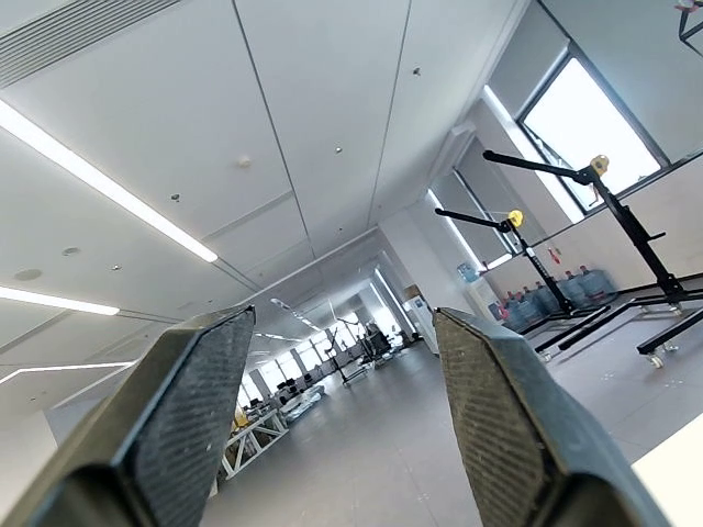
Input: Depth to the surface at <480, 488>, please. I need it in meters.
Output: 0.073
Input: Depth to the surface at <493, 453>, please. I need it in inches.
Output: 2.6
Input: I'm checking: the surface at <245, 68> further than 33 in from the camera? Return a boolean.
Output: true
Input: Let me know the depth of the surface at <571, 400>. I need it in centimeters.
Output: 5.7
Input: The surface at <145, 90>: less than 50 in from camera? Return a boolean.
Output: false
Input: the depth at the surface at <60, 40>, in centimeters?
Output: 128.2
